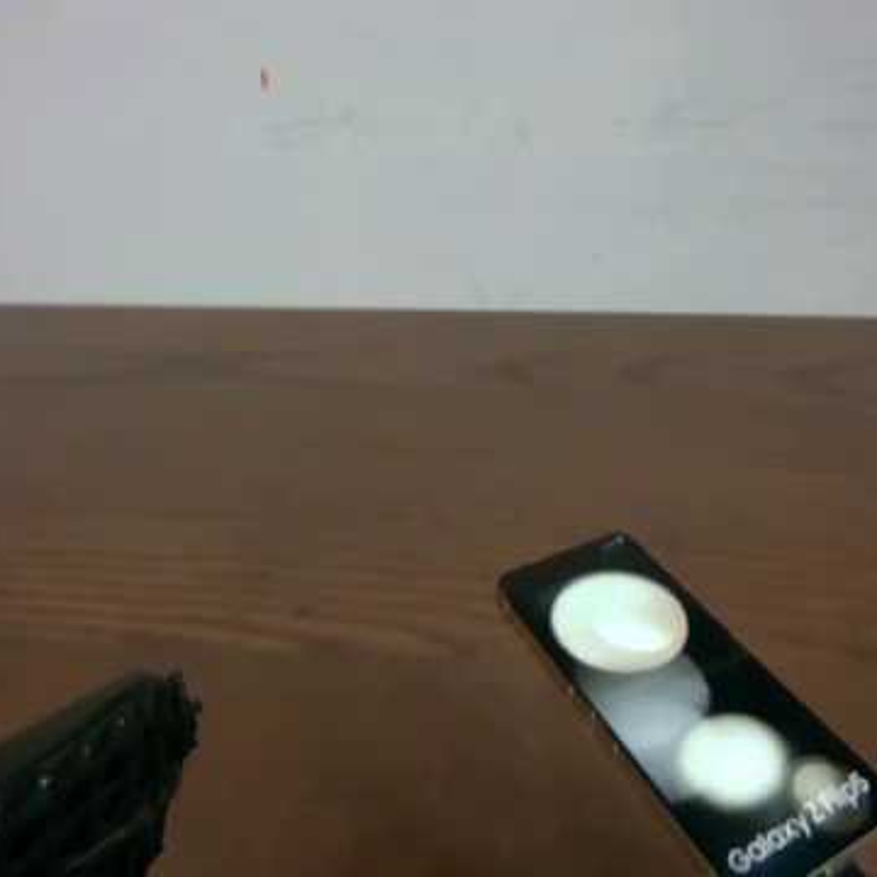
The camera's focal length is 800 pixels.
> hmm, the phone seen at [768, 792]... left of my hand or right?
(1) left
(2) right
(2) right
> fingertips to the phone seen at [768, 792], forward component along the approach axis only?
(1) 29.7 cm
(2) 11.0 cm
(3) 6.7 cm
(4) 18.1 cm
(2) 11.0 cm
